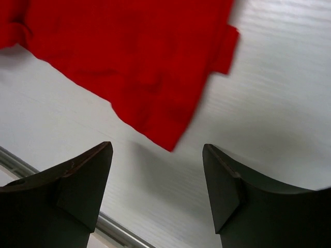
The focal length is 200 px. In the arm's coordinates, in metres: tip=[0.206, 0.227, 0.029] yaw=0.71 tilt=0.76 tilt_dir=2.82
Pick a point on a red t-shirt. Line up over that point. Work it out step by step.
Red t-shirt: pixel (129, 62)
Spot straight below the gripper: (164, 144)
Gap right in the picture ≈ -0.027 m
Gap up in the picture ≈ 0.063 m
Picture right, in the arm's axes = (cos(yaw), sin(yaw)) = (cos(0.71), sin(0.71)) = (0.758, 0.652)
Picture up, in the arm's axes = (-sin(yaw), cos(yaw)) = (-0.652, 0.758)
Move = gap right * picture right + gap up * picture up = -0.027 * (0.758, 0.652) + 0.063 * (-0.652, 0.758) = (-0.062, 0.030) m
New position = tip + move = (0.206, 0.227) + (-0.062, 0.030) = (0.144, 0.257) m
Distance to move = sqrt((-0.062)^2 + 0.030^2) = 0.069 m
Lined up before the move (within 0.02 m)? 0.069 >= 0.02, so no
